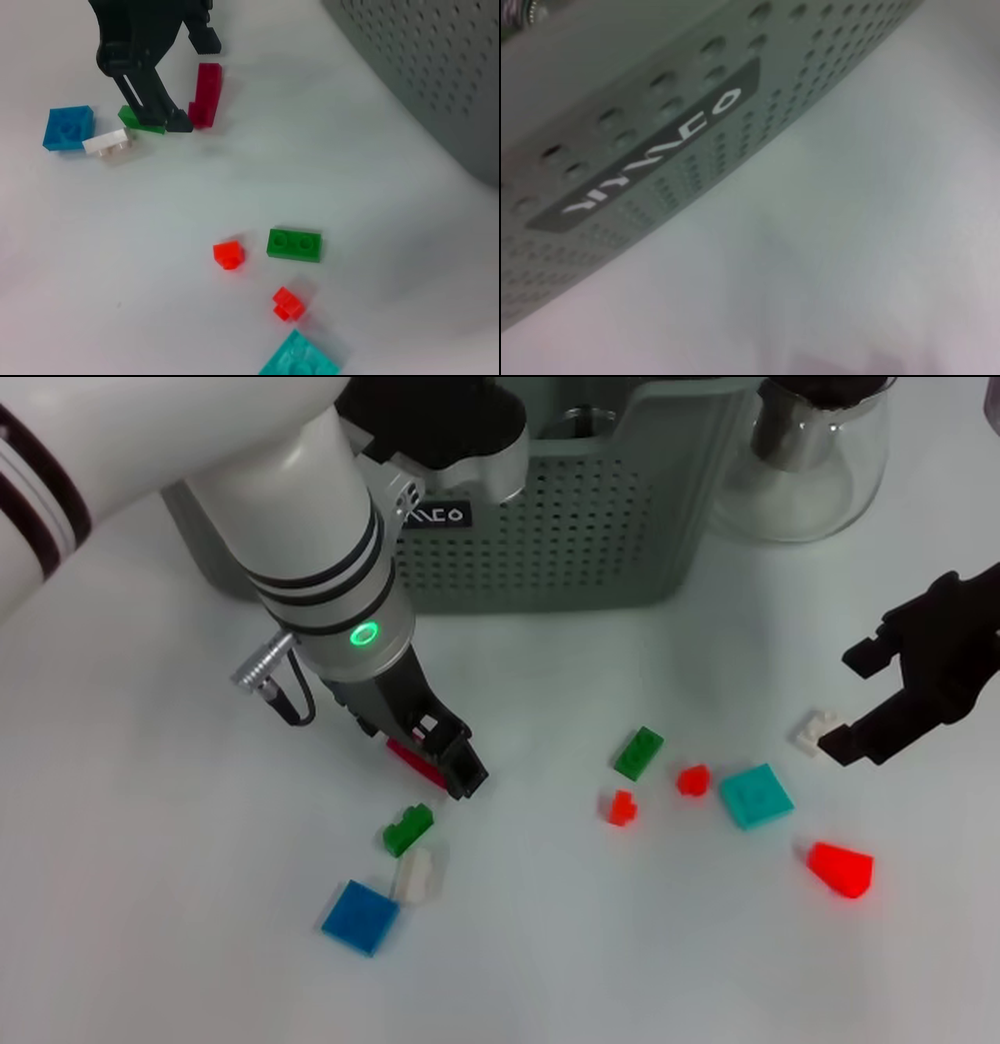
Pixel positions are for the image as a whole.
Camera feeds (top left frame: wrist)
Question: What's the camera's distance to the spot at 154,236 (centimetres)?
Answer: 31.4 cm

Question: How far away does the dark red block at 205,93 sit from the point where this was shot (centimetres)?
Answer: 33.9 cm

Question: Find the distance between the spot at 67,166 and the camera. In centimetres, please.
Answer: 35.3 cm

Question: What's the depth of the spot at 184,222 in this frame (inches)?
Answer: 12.3 in

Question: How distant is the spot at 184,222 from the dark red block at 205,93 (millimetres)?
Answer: 94 mm

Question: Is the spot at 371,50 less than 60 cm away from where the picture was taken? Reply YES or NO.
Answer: YES

